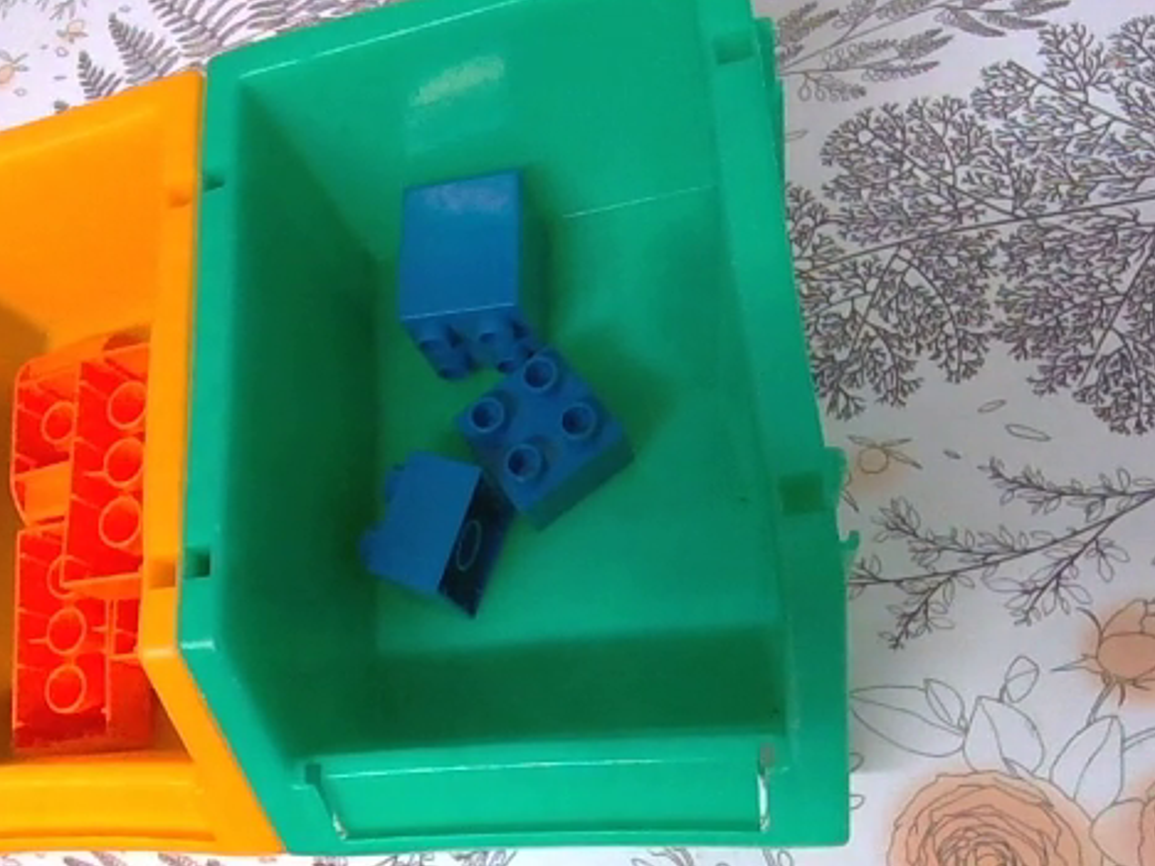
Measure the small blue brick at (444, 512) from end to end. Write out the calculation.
Real span ≈ 3.2 cm
Edge pixels: (413, 587), (465, 462)
Span in the image = √((465 − 413)² + (587 − 462)²) = 135 px
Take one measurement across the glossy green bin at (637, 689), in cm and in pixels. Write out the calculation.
Real span ≈ 11.9 cm
Edge pixels: (194, 415), (816, 403)
Span in the image = √((816 − 194)² + (415 − 403)²) = 622 px
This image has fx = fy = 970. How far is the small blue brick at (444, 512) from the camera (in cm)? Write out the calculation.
Distance = focal length × real span ÷ span in the image = 970 × 3.2 ÷ 135 = 23.0 cm
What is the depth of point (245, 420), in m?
0.20
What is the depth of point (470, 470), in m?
0.23
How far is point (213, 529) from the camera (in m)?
0.19
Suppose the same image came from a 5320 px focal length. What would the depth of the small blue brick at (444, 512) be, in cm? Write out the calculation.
Distance = focal length × real span ÷ span in the image = 5320 × 3.2 ÷ 135 = 126.1 cm
